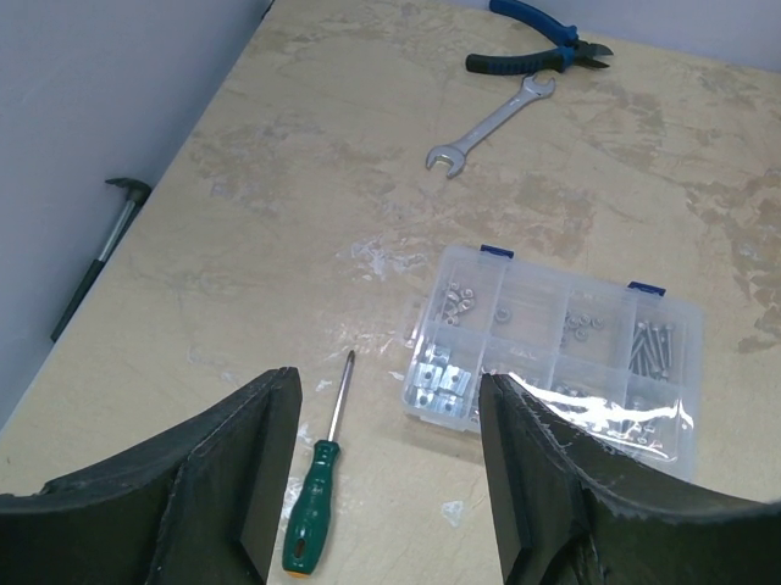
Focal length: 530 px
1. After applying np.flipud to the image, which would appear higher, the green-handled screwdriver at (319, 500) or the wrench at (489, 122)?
the green-handled screwdriver
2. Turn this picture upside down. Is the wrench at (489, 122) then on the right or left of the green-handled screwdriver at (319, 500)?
left
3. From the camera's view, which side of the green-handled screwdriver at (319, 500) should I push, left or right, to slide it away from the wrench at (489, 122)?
right
